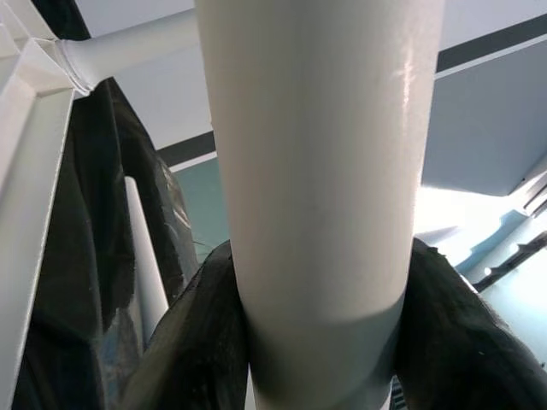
Operator: Is point (9, 72) nearer to the point the photo was taken from than point (86, 360)? Answer in JSON.
Robot: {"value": false}
Operator: For this image, determine the depth of point (434, 295). Answer in cm. Answer in JSON.
Robot: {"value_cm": 6}
Operator: Is point (406, 384) at a shallower depth than point (62, 105)? Answer in JSON.
Robot: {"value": true}
